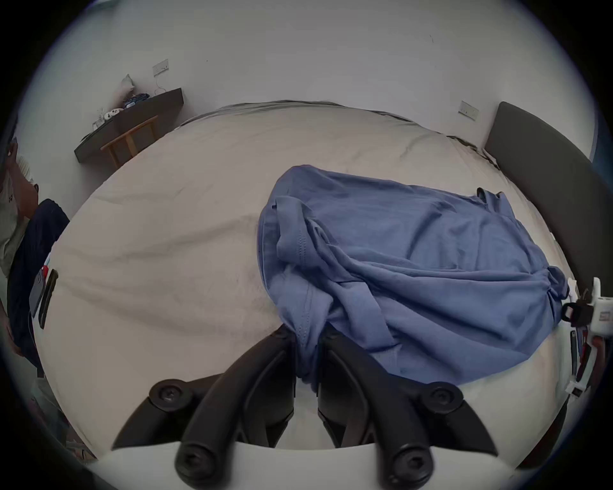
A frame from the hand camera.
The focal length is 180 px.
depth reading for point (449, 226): 8.7 inches
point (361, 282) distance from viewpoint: 5.8 inches
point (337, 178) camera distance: 10.3 inches
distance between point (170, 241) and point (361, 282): 9.1 inches
